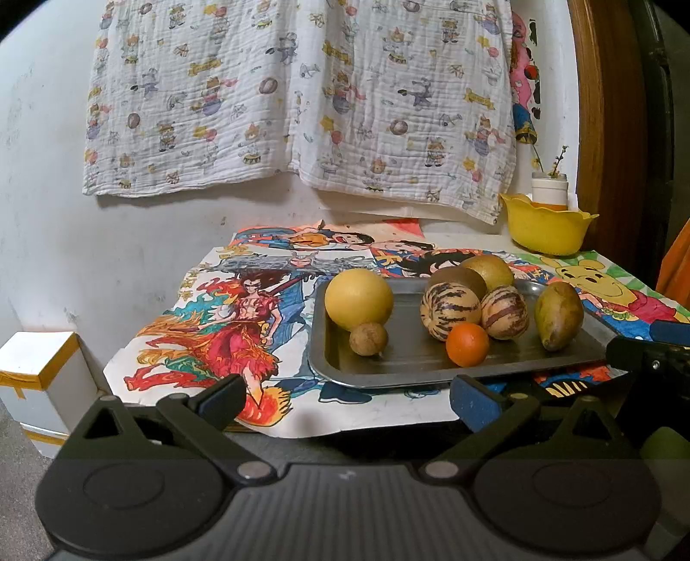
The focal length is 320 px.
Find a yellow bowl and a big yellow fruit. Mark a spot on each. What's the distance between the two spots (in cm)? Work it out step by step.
Yellow bowl: pixel (544, 230), depth ≈ 51.1 cm
Big yellow fruit: pixel (358, 297), depth ≈ 25.6 cm
Offset in the image plane ≈ 38.5 cm
Depth offset = 51.1 - 25.6 = 25.5 cm
Distance = √(offset in the image plane² + depth offset²) = √(38.5² + 25.5²) = 46.2 cm
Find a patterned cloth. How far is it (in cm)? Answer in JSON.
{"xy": [379, 98], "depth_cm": 52.8}
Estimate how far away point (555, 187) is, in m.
0.496
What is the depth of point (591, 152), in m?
0.508
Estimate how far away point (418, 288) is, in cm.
37.3
